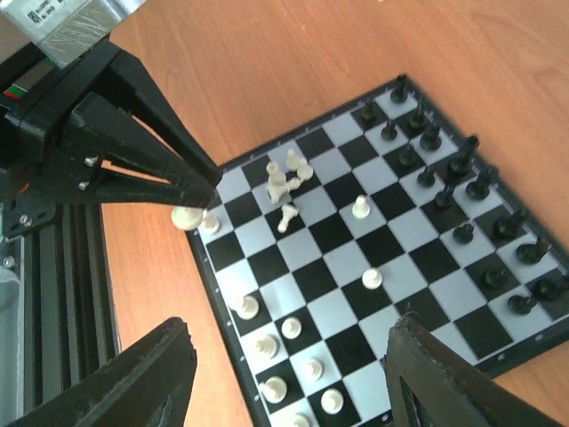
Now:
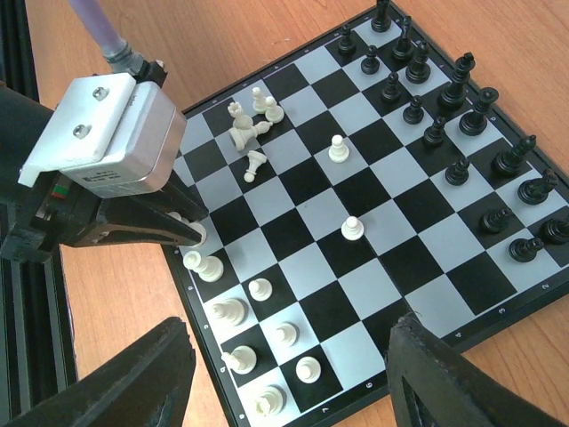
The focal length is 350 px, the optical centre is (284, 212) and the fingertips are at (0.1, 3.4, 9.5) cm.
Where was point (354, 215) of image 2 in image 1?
[373, 267]
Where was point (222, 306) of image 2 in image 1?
[260, 342]
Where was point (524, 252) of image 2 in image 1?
[521, 306]
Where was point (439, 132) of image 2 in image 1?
[448, 198]
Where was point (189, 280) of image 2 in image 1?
[228, 317]
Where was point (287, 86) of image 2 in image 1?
[316, 147]
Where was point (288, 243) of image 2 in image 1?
[315, 288]
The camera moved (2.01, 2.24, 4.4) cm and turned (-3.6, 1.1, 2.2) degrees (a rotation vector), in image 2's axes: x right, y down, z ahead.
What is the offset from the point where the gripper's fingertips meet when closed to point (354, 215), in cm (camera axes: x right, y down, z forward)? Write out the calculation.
In image 1: (373, 267)
Lens distortion: small
Corrected for the turn = (373, 267) rotated by (3.6, -1.1, -2.2) degrees = (367, 241)
Parallax in y = 241 - 215 = 26 px
Pixels from centre = 241 - 212 = 29 px
Depth = (focal length * move down - pixels from centre * move ahead) / parallax = (350 * 2.24 - 29 * 4.4) / 26 = (784 - 127.6) / 26 = 656.4 / 26 = 25.2 cm
Right of the camera = (x - centre x) * depth / focal length = (354 - 284) * 25.2 / 350 = 5.0 cm
Down from the camera = (y - centre y) * depth / focal length = (215 - 212) * 25.2 / 350 = 0.2 cm
From the fingertips = (right, down, depth) - fingertips = (5.0, 0.2, 25.2) - (0.1, 3.4, 9.5) = (4.9, -3.2, 15.7) cm
Is that point where the fingertips would close? no
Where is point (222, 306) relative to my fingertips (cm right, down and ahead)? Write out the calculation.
In image 1: (260, 342)
Lens distortion: small
Corrected for the turn = (260, 342) rotated by (3.6, -1.1, -2.2) degrees = (258, 319)
Parallax in x = 258 - 222 = 36 px
Pixels from centre = 258 - 284 = -26 px
Depth = (focal length * move right - pixels from centre * move ahead) / parallax = (350 * 2.01 - (-26) * 4.4) / 36 = (703.5 - (-114.4)) / 36 = 817.9 / 36 = 22.7 cm
Right of the camera = (x - centre x) * depth / focal length = (222 - 284) * 22.7 / 350 = -4.0 cm
Down from the camera = (y - centre y) * depth / focal length = (306 - 212) * 22.7 / 350 = 6.1 cm
From the fingertips = (right, down, depth) - fingertips = (-4.0, 6.1, 22.7) - (0.1, 3.4, 9.5) = (-4.1, 2.7, 13.2) cm
Is that point where the fingertips would close? no
